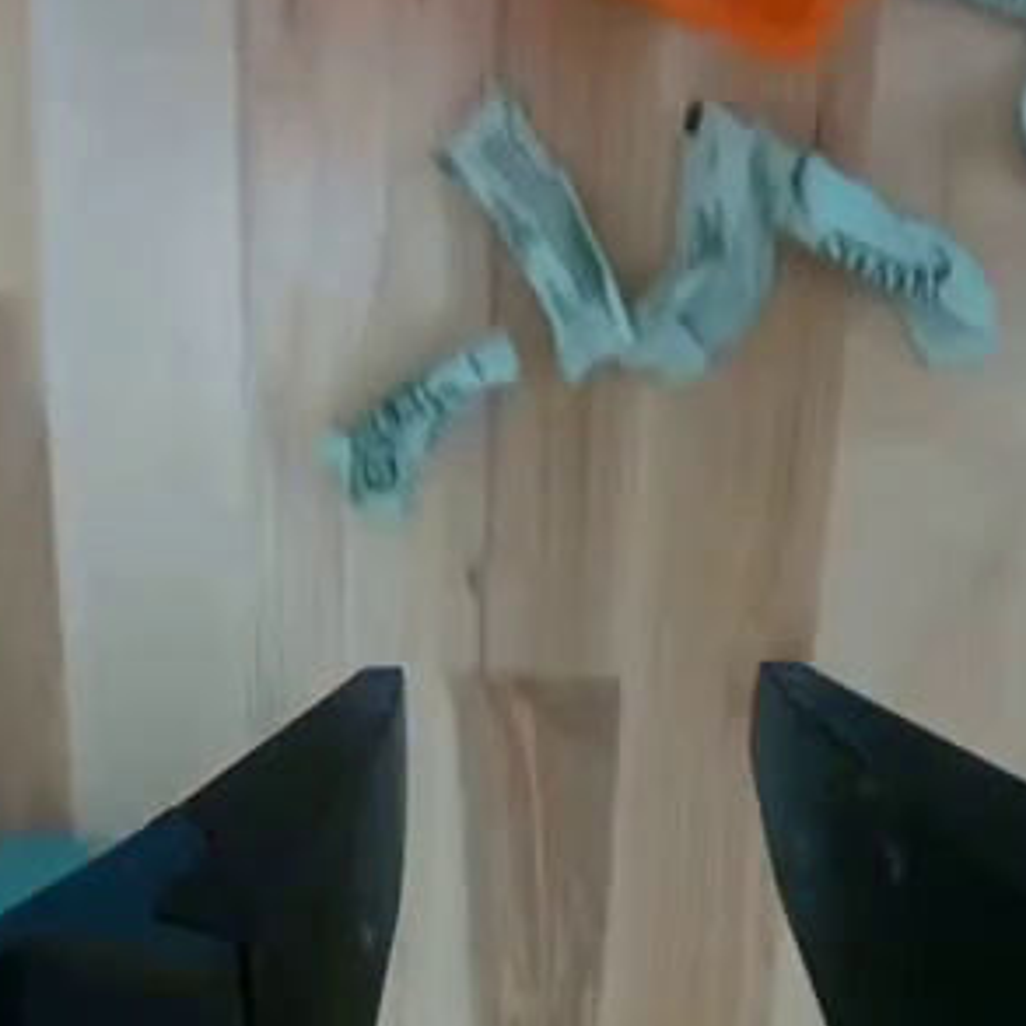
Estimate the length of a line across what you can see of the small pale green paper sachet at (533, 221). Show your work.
True span ≈ 5.7 cm
Opposite edges: (473, 115), (612, 358)
Apparent span = sqrt((612 - 473)^2 + (358 - 115)^2) = 280 px
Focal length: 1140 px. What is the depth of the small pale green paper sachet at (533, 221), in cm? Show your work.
Depth = focal length * true span / apparent span = 1140 * 5.7 / 280 = 23.2 cm
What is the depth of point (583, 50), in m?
0.232
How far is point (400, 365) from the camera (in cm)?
24.9
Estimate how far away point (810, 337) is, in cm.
24.5
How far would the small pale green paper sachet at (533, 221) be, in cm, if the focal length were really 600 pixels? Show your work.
Depth = focal length * true span / apparent span = 600 * 5.7 / 280 = 12.2 cm
